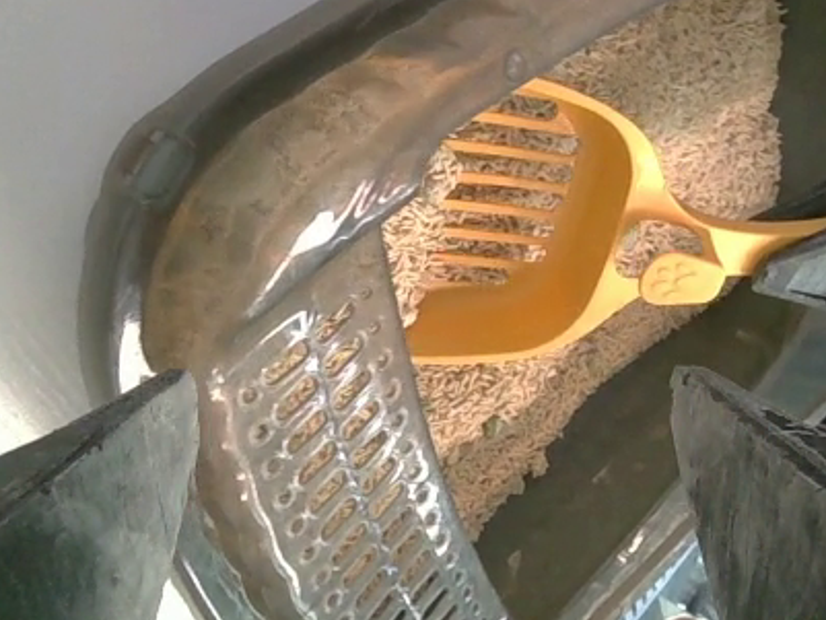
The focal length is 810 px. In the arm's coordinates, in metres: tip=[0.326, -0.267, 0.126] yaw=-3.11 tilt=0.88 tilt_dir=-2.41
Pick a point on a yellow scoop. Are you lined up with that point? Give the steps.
Yellow scoop: pixel (551, 301)
Where the gripper would land if lowered vertically: (309, 325)
Gap right in the picture ≈ 0.119 m
Gap up in the picture ≈ -0.035 m, ignoring height (the point only appears above the landing spot because of the viewpoint)
Picture right, in the arm's axes = (cos(yaw), sin(yaw)) = (cos(-3.11), sin(-3.11)) = (-1.000, -0.032)
Picture up, in the arm's axes = (-sin(yaw), cos(yaw)) = (0.032, -1.000)
Move = gap right · picture right + gap up · picture up = 0.119 · (-1.000, -0.032) + (-0.035) · (0.032, -1.000) = (-0.120, 0.031) m
New position = tip + move = (0.326, -0.267) + (-0.120, 0.031) = (0.206, -0.236) m
Length of the move = √((-0.120)² + 0.031²) = 0.124 m
Lined up (within 0.02 m)? 0.124 ≥ 0.02, so no
